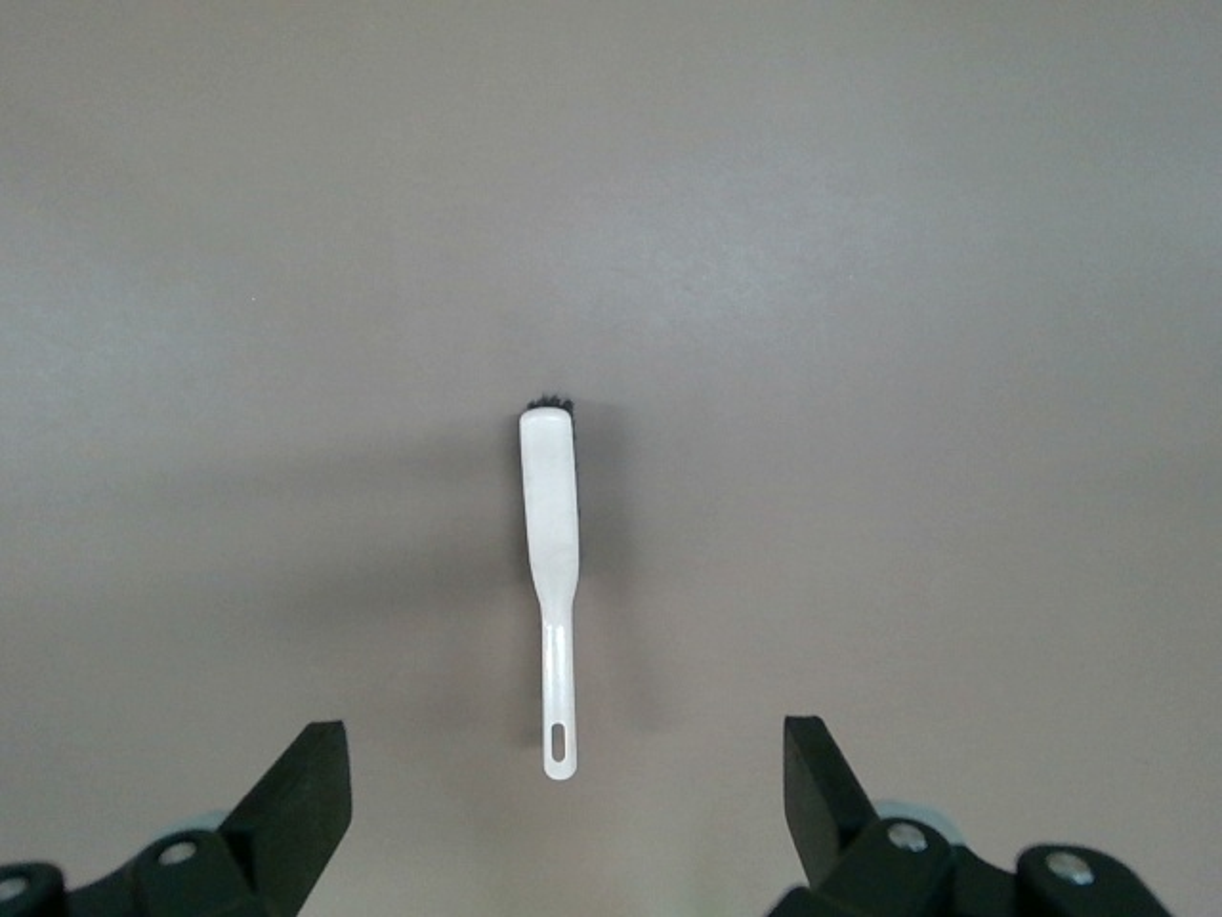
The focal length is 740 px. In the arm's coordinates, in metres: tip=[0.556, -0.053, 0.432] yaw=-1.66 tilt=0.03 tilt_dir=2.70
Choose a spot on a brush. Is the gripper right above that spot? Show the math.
Brush: pixel (545, 425)
Spot straight below the gripper: (603, 457)
Offset right in the picture ≈ -0.041 m
Offset up in the picture ≈ 0.030 m
Picture right, in the arm's axes = (cos(yaw), sin(yaw)) = (cos(-1.66), sin(-1.66)) = (-0.089, -0.996)
Picture up, in the arm's axes = (-sin(yaw), cos(yaw)) = (0.996, -0.089)
Move = offset right · picture right + offset up · picture up = -0.041 · (-0.089, -0.996) + 0.030 · (0.996, -0.089) = (0.034, 0.038) m
New position = tip + move = (0.556, -0.053) + (0.034, 0.038) = (0.590, -0.015) m
Length of the move = √(0.034² + 0.038²) = 0.051 m
Lined up (within 0.02 m)? 0.051 ≥ 0.02, so no
